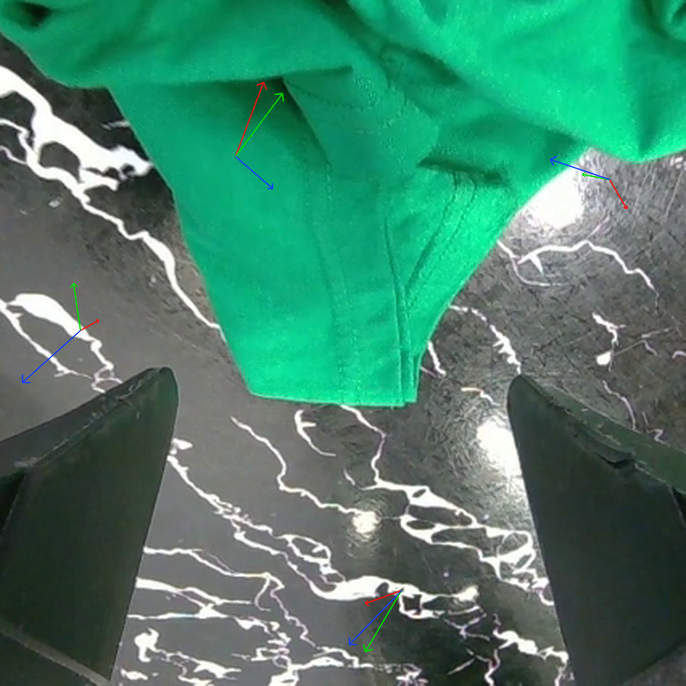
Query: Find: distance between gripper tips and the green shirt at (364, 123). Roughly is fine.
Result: The green shirt at (364, 123) is 6 centimetres away.
